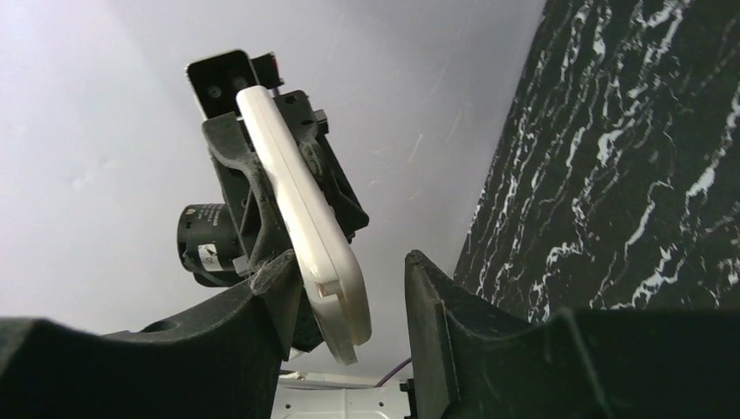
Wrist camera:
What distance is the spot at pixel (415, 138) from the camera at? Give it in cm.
About 69.0cm.
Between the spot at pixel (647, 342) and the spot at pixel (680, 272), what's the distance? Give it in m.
Best guess: 0.389m.
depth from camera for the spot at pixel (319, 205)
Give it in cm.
13.3cm, roughly.
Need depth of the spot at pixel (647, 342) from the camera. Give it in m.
The depth is 0.032m.
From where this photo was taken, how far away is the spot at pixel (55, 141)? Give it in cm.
Looks like 62.7cm.
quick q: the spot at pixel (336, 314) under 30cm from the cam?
yes
